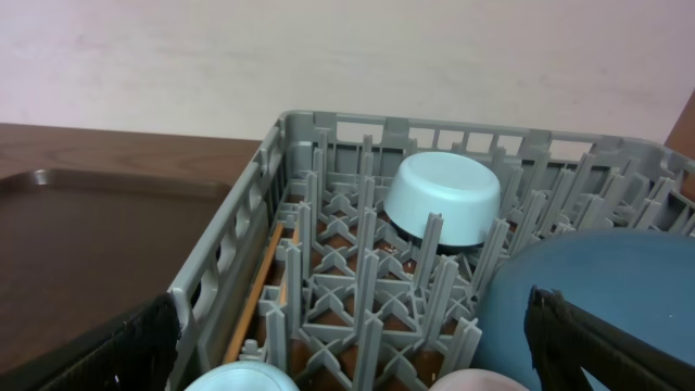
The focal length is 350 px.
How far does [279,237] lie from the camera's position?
0.36 metres

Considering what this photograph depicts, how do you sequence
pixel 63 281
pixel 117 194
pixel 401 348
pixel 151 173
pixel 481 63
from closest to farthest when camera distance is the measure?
pixel 401 348 → pixel 63 281 → pixel 117 194 → pixel 151 173 → pixel 481 63

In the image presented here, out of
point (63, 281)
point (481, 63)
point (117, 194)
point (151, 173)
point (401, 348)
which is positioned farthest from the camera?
point (481, 63)

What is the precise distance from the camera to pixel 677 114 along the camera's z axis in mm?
587

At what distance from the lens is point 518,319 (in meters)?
0.20

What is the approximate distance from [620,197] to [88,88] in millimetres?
800

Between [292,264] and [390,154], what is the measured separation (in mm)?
266

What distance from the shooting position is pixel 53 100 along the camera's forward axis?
59.3cm

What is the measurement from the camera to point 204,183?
45.6 cm

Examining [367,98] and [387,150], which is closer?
[387,150]

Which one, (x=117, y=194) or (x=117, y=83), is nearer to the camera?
(x=117, y=194)

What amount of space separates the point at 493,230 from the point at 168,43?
54.0cm

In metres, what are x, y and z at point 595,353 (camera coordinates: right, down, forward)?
(0.048, 0.031, 0.067)

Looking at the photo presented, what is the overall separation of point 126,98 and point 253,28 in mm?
252

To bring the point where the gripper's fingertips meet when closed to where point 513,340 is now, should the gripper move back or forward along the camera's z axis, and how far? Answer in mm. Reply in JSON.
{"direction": "forward", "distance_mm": 92}

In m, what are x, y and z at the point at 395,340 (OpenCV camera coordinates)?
(0.039, 0.111, 0.267)

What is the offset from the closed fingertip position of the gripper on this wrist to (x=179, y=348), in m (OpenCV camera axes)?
(-0.087, 0.047, 0.091)

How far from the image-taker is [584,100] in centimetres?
57.9

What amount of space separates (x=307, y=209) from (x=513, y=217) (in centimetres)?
25.2

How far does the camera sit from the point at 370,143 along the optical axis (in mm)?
445

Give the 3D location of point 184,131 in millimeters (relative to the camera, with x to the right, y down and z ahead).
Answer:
(-281, -108, 616)

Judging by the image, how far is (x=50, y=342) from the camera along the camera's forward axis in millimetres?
260

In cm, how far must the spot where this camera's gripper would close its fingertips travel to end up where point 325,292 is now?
21.4

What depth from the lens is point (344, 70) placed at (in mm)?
561

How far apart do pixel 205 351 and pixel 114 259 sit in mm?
189

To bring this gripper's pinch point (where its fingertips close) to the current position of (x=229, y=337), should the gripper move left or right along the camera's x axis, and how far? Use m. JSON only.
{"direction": "left", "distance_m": 0.081}
